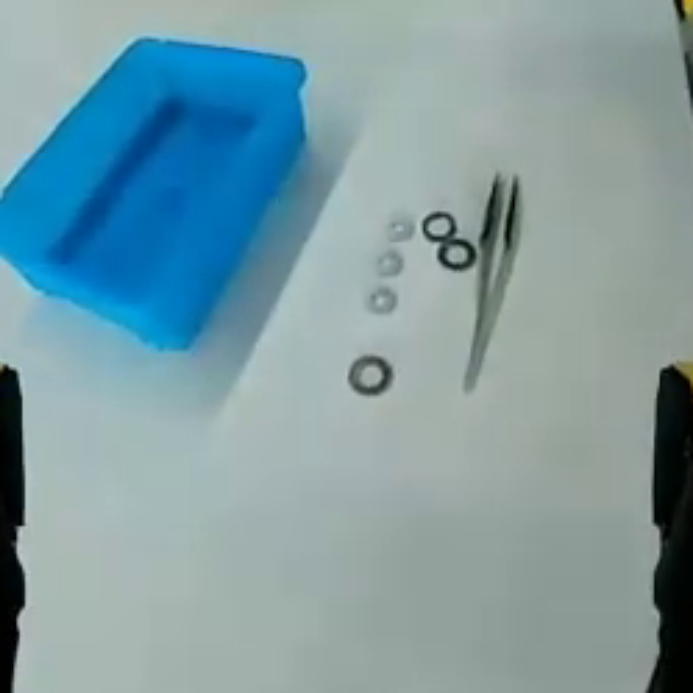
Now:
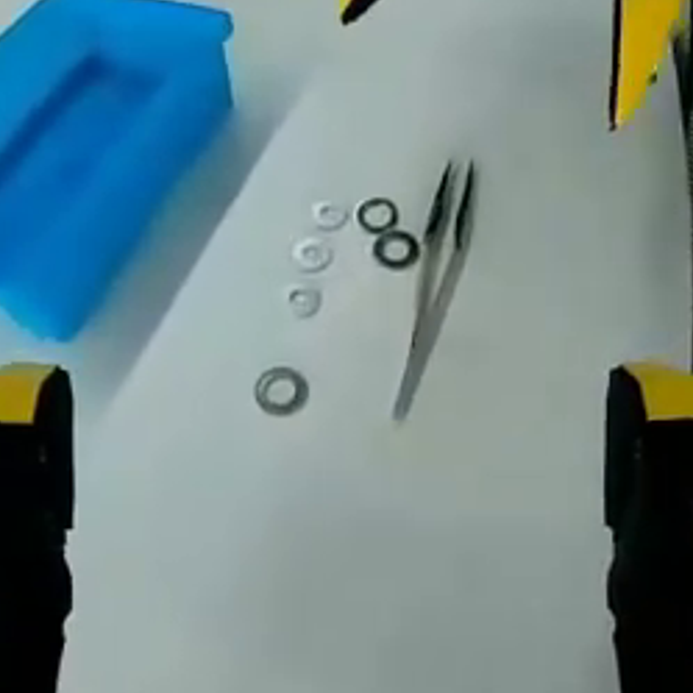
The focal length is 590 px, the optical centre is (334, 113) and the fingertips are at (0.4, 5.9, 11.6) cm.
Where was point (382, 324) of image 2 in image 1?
[449, 317]
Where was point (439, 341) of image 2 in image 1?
[497, 330]
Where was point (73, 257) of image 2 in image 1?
[186, 277]
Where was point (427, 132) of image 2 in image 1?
[476, 148]
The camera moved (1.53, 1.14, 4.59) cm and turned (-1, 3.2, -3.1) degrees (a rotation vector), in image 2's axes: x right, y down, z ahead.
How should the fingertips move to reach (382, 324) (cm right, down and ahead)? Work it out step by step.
In image 1: (449, 317)
Lens distortion: too large to triangulate
Depth ≈ 21.2 cm
Right of the camera ≈ 1.8 cm
Down from the camera ≈ 8.0 cm
From the fingertips = (right, down, depth) - fingertips = (1.8, 8.0, 21.2) - (0.4, 5.9, 11.6) = (1.4, 2.1, 9.6) cm
Between the fingers? no
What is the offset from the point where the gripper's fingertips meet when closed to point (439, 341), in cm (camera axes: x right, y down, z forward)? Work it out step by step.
In image 1: (497, 330)
Lens distortion: too large to triangulate
Depth ≈ 20.6 cm
Right of the camera ≈ 3.9 cm
Down from the camera ≈ 8.5 cm
From the fingertips = (right, down, depth) - fingertips = (3.9, 8.5, 20.6) - (0.4, 5.9, 11.6) = (3.5, 2.6, 9.0) cm
Between the fingers? no
